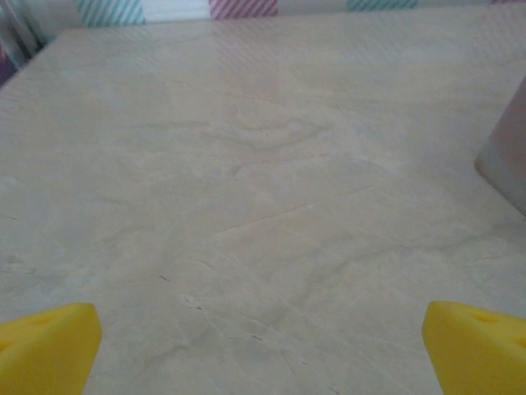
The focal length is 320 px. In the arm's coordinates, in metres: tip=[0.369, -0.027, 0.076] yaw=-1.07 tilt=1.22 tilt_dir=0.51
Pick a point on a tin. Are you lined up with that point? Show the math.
Tin: pixel (503, 164)
Going straight down, the gripper lands at: (267, 380)
Offset right in the picture ≈ 0.143 m
Offset up in the picture ≈ 0.105 m
Picture right, in the arm's axes = (cos(yaw), sin(yaw)) = (cos(-1.07), sin(-1.07)) = (0.480, -0.877)
Picture up, in the arm's axes = (-sin(yaw), cos(yaw)) = (0.877, 0.480)
Move = offset right × picture right + offset up × picture up = 0.143 × (0.480, -0.877) + 0.105 × (0.877, 0.480) = (0.161, -0.075) m
Target = tip + move = (0.369, -0.027) + (0.161, -0.075) = (0.530, -0.102) m
Distance to move = √(0.161² + (-0.075)²) = 0.178 m
Lined up (within 0.02 m)? 0.178 ≥ 0.02, so no
